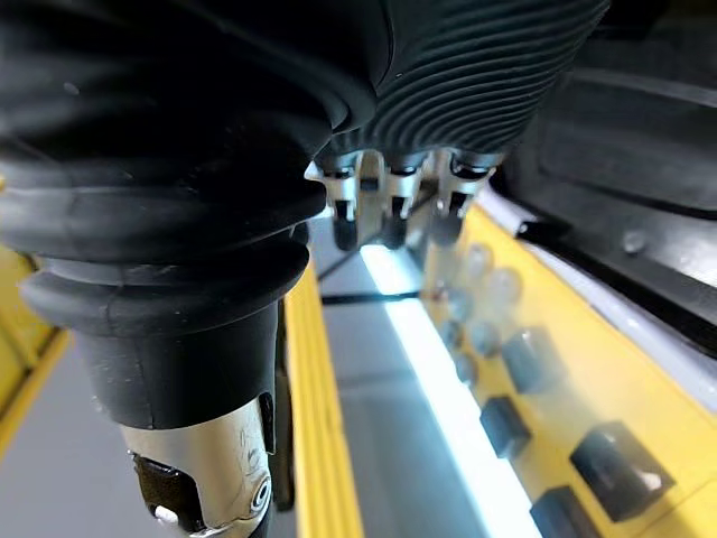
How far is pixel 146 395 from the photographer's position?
0.064 meters

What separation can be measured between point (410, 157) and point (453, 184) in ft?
0.097

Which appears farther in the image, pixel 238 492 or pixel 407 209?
pixel 407 209

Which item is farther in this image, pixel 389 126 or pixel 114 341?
pixel 389 126

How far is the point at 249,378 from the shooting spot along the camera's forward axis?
0.074 m

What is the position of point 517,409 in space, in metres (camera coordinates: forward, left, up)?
(0.759, -0.370, -0.275)

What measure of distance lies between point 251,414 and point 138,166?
2.21 inches

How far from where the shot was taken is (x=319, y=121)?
65 millimetres

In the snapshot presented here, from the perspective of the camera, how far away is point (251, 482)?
0.088 metres

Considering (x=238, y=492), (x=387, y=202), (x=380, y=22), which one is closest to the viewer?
(x=380, y=22)

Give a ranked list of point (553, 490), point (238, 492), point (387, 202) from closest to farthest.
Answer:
point (238, 492)
point (387, 202)
point (553, 490)

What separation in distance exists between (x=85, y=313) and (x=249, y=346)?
2.8 cm

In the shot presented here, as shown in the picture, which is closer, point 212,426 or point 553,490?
point 212,426

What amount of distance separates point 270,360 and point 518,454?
0.873 meters

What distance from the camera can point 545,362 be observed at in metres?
0.670

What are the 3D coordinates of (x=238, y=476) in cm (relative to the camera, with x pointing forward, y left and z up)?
(8.4, 2.7, -4.7)

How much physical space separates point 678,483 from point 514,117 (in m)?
0.612

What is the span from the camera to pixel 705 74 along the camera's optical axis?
6.01 inches

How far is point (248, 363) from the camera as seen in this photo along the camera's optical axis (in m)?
0.072

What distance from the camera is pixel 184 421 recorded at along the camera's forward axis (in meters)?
0.069

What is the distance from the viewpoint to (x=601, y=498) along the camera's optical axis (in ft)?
1.792

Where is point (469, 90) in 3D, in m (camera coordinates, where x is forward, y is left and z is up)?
(0.084, -0.030, 0.048)

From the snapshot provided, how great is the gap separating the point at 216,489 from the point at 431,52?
0.110 metres
